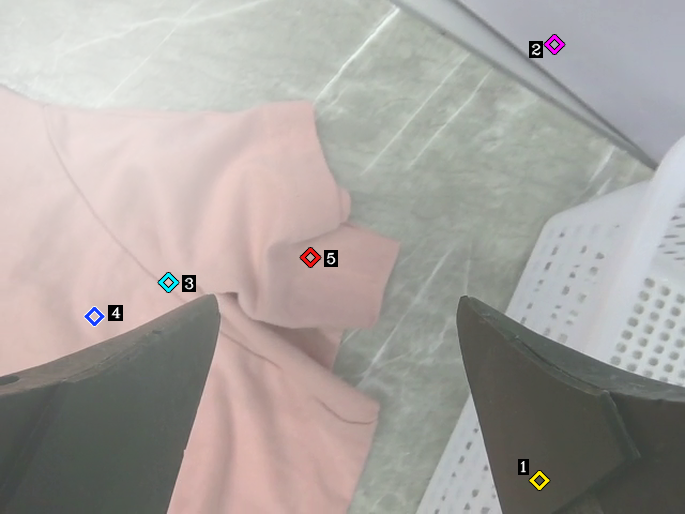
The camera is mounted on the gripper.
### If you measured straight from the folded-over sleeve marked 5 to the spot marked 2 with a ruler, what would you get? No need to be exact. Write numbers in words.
nineteen centimetres

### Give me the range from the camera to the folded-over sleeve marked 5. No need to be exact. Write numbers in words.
twenty-three centimetres

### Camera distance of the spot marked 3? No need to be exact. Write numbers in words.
twenty-one centimetres

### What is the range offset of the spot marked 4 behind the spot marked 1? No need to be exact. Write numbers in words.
twelve centimetres

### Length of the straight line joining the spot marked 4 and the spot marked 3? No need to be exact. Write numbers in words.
four centimetres

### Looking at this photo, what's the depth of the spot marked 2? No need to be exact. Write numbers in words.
twenty-four centimetres

